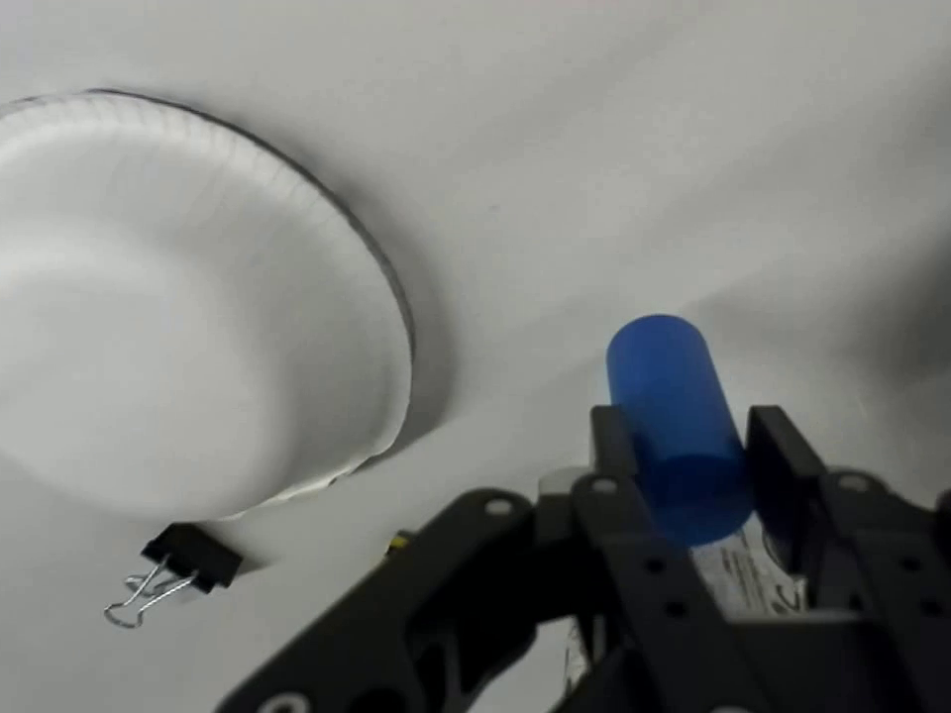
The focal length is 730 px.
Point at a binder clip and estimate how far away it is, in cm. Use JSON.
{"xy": [194, 558], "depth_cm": 29.5}
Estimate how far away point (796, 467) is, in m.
0.137
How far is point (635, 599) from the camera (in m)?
0.091
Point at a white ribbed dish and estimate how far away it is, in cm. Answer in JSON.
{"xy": [151, 307], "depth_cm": 18.8}
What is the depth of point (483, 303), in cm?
23.7
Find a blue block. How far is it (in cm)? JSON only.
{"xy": [675, 416], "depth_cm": 16.7}
